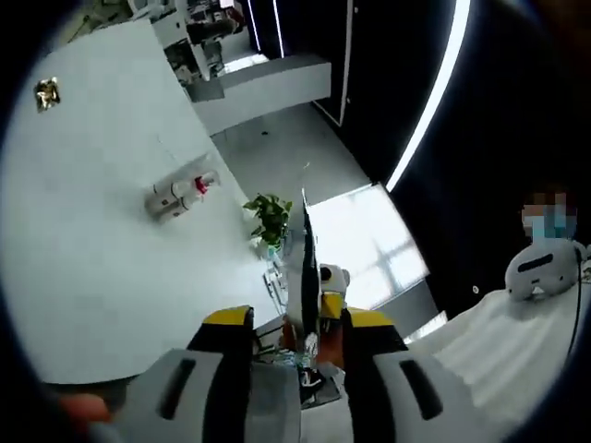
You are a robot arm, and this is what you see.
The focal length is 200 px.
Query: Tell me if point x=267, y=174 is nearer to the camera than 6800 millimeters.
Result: yes
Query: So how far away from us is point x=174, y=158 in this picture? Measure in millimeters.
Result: 530 millimeters
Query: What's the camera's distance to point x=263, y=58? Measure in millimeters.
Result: 3929 millimeters
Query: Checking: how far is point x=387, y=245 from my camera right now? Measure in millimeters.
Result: 2633 millimeters
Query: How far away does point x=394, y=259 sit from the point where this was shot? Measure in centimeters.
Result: 255.3 centimeters
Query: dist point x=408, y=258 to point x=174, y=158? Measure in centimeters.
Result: 296.4 centimeters
